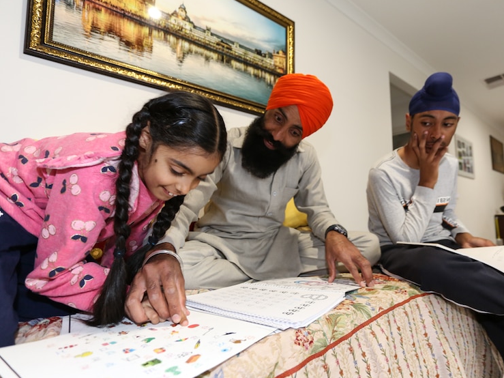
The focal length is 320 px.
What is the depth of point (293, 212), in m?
1.526
